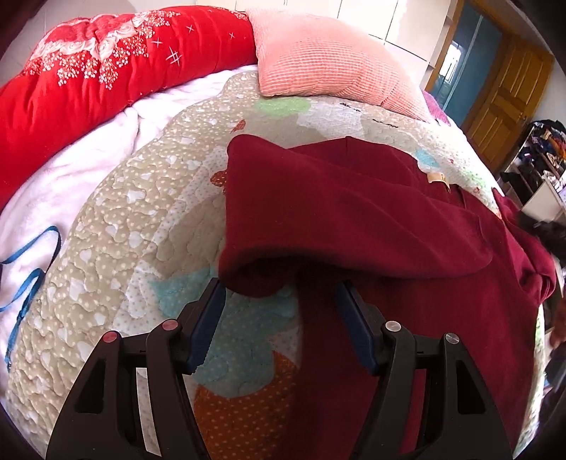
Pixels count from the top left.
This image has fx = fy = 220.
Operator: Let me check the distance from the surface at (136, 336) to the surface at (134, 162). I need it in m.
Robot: It comes to 0.188 m.
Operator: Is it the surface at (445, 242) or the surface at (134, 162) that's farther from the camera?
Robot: The surface at (134, 162) is more distant.
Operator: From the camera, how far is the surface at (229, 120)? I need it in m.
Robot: It's about 0.262 m away.
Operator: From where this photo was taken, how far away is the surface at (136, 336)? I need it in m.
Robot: I'd estimate 0.069 m.
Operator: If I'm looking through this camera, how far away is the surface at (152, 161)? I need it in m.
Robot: Approximately 0.192 m.
